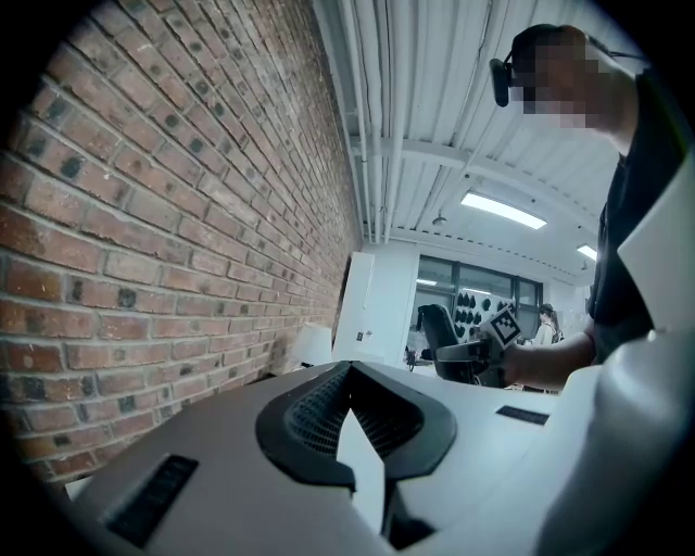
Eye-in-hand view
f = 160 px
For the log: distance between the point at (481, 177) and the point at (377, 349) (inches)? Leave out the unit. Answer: 114.9
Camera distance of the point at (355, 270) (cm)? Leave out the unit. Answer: 201.2
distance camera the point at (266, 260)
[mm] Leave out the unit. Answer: 605
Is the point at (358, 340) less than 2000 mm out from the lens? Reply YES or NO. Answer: NO
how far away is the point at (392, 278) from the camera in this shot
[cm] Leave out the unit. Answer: 298.2
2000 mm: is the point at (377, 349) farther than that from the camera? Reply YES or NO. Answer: YES
